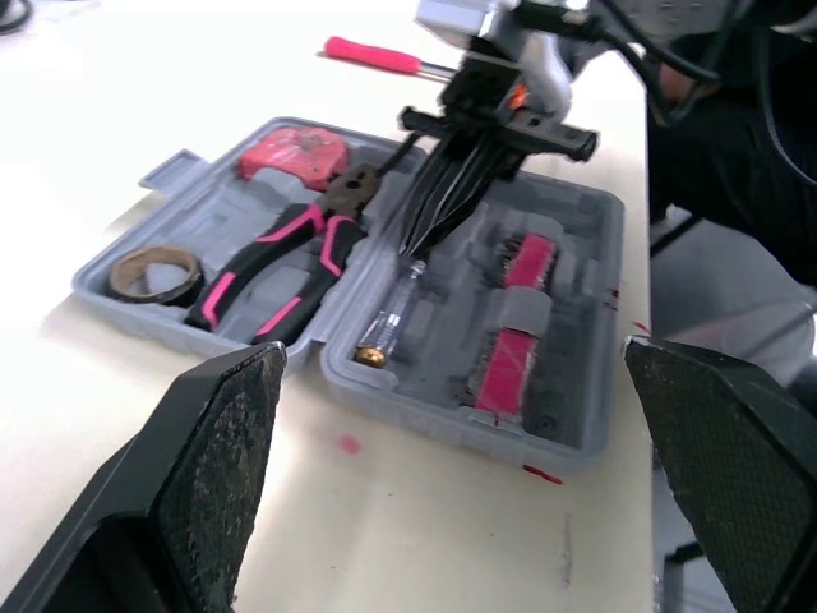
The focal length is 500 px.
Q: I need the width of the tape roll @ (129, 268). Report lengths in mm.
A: About 42mm across.
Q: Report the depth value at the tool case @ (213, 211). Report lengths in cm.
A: The camera is 28.1cm from the tool case @ (213, 211).
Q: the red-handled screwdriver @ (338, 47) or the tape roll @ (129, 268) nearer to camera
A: The tape roll, I think.
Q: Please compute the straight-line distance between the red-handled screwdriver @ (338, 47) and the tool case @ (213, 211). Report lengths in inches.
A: It's about 10.9in.
